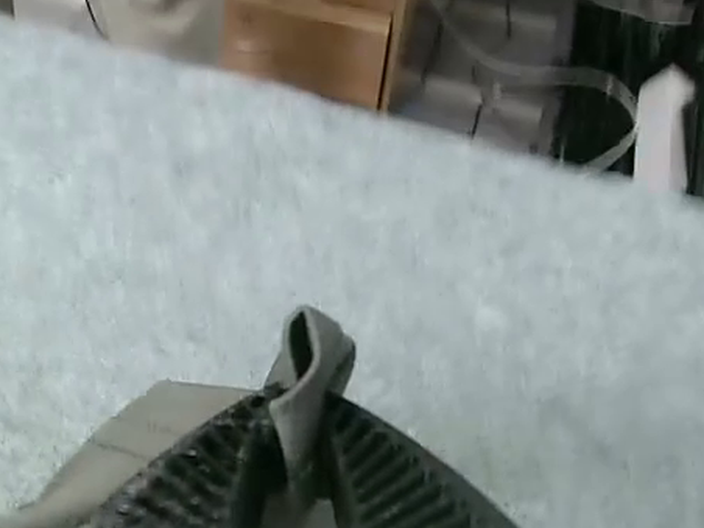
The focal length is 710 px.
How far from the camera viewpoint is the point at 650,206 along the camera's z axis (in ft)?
1.305

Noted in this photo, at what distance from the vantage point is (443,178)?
405mm

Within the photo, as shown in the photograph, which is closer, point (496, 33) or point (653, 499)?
point (653, 499)

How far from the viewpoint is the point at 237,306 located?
37.1cm

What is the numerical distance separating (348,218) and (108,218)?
0.443ft

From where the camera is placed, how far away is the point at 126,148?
417mm

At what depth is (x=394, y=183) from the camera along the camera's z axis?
40.3 centimetres

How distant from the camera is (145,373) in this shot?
0.356 m

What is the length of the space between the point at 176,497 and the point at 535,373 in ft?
0.910

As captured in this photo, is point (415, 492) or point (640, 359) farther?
point (640, 359)

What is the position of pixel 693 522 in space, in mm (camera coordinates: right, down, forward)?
(152, 115, 315)

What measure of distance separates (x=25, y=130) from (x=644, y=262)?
364mm

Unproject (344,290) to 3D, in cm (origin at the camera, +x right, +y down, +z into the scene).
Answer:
(-0.4, 1.4, 37.3)

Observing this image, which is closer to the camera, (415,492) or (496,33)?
(415,492)

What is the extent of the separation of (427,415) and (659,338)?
12.4 centimetres

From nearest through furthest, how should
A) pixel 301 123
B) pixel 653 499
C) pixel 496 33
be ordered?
pixel 653 499 → pixel 301 123 → pixel 496 33

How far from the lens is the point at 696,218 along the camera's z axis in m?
0.390

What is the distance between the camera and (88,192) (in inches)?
15.93

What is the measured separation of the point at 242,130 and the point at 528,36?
0.994 meters

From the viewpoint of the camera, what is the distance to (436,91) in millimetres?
1243

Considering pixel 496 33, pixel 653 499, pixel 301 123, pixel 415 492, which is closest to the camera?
pixel 415 492

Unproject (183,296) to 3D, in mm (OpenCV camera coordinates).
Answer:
(-90, 17, 374)

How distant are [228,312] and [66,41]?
22.4cm
